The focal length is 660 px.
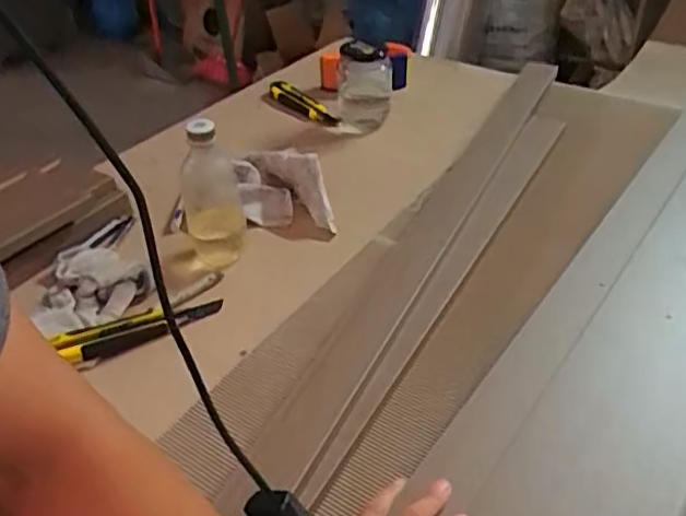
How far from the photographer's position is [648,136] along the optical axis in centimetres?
103.3

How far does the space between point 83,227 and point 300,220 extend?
27.0cm

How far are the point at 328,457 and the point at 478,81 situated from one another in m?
0.670

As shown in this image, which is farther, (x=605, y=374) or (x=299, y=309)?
(x=299, y=309)

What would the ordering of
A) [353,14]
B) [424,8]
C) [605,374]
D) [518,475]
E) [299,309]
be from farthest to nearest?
[353,14] → [424,8] → [299,309] → [605,374] → [518,475]

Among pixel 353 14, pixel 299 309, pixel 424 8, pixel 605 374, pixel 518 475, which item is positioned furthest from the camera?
pixel 353 14

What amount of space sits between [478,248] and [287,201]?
24.8 cm

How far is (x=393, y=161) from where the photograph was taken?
3.259ft

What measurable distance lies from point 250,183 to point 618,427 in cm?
48.5

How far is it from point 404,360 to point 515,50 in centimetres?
163.2

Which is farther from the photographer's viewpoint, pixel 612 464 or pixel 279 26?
pixel 279 26

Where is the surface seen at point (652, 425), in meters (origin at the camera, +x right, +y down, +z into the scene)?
(0.255, 0.138, 0.545)

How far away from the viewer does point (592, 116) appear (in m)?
1.015

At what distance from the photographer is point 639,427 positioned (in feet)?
1.789

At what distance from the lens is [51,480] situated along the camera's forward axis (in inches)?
12.28

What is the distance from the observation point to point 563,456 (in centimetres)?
52.7

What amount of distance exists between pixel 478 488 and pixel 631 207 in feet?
1.480

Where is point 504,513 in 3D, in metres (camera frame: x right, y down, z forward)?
(0.120, 0.190, 0.493)

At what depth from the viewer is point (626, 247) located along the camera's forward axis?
27.79 inches

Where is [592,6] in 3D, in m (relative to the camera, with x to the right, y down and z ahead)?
(0.754, -0.761, 1.998)

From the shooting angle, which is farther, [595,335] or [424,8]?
[424,8]

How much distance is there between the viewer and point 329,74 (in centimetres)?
105.4

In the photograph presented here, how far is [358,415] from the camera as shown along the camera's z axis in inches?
21.78
